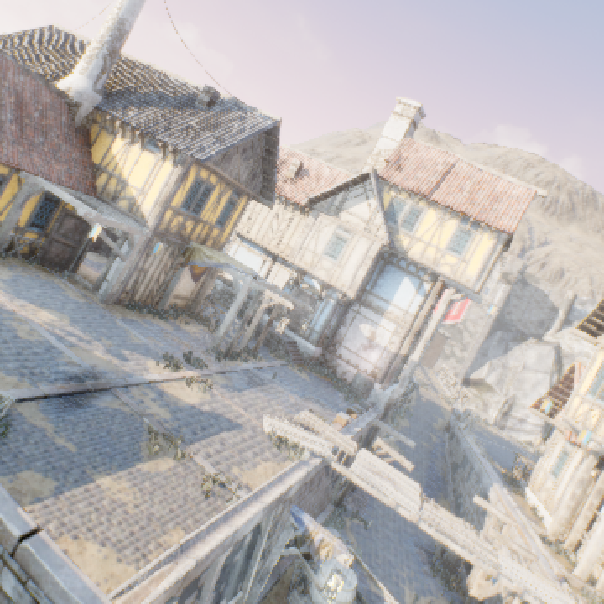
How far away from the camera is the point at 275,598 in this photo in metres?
15.2

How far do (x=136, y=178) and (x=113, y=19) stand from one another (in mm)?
6107

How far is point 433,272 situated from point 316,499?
12644 mm

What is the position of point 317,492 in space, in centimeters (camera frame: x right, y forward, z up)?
(39, 1837, -583)

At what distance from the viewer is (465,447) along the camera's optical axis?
100 feet

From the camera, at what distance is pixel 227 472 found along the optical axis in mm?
11998

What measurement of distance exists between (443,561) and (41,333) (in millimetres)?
17401

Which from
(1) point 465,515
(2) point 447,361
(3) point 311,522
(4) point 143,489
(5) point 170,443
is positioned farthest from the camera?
(2) point 447,361

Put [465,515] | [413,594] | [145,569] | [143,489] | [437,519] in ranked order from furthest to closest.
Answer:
[465,515] > [413,594] > [437,519] > [143,489] > [145,569]

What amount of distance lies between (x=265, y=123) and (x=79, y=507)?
1517 centimetres

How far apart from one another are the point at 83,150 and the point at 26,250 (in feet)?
13.6

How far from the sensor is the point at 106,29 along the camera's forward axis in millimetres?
17947

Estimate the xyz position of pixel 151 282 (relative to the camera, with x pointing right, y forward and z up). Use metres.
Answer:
(-5.72, 20.01, 0.81)

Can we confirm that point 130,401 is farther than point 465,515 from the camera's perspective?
No

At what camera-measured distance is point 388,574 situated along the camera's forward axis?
20.0 metres

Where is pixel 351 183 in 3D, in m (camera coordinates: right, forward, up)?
(2.45, 26.90, 6.11)

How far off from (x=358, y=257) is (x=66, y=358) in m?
16.7

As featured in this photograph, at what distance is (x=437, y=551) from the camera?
22983mm

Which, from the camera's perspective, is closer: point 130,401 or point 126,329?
point 130,401

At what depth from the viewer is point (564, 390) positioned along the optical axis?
25681 millimetres

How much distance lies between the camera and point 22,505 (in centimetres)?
763

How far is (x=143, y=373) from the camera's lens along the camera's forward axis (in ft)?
47.3

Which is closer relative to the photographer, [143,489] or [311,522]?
[143,489]
